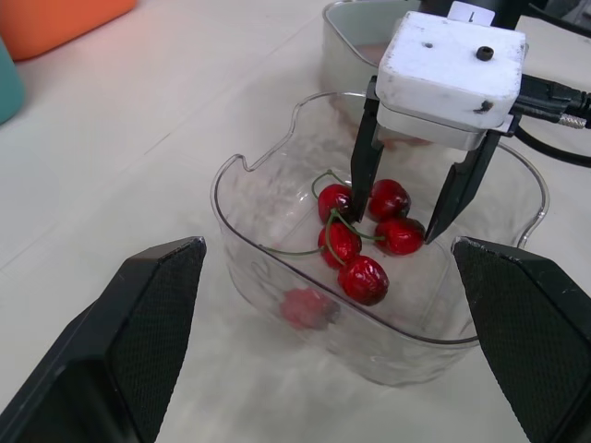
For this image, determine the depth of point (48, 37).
44.1 centimeters.
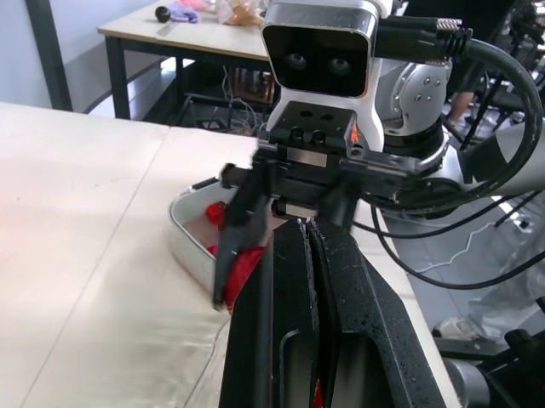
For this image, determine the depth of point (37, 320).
32.9 centimeters.
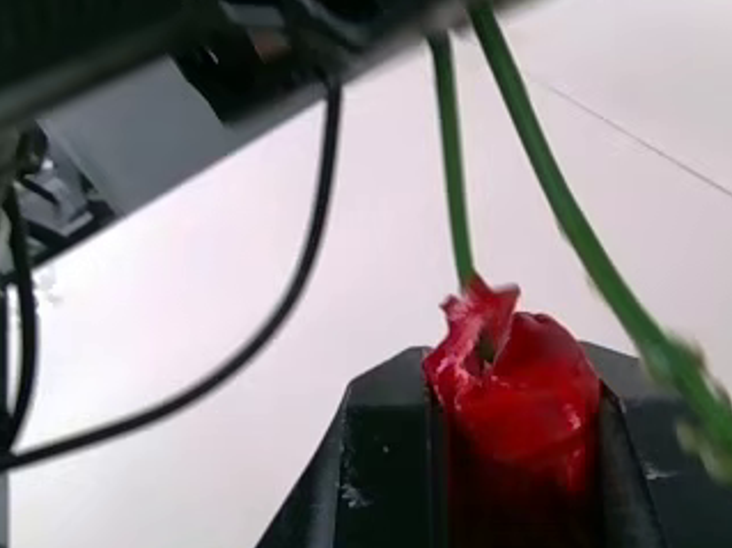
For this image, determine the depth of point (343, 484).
6.6 centimeters.
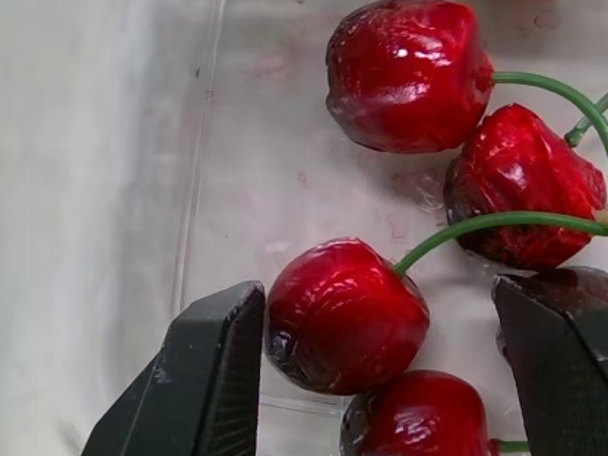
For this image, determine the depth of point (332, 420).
12.3 centimeters.
